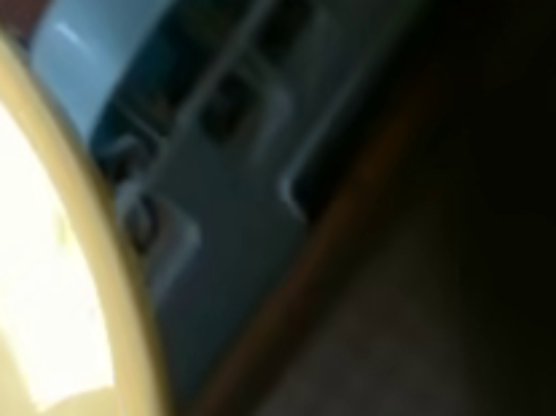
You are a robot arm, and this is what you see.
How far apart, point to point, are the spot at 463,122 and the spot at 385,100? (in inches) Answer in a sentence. The actual distance between the spot at 463,122 and the spot at 385,100 is close to 1.6 inches.
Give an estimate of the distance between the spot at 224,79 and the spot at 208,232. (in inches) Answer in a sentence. A straight line from the spot at 224,79 to the spot at 208,232 would be 2.6 inches long.
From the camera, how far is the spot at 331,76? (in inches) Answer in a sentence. From where the picture was taken, the spot at 331,76 is about 15.6 inches away.
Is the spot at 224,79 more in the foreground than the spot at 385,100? yes
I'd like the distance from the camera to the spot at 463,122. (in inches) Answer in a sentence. The spot at 463,122 lies at roughly 16.0 inches from the camera.
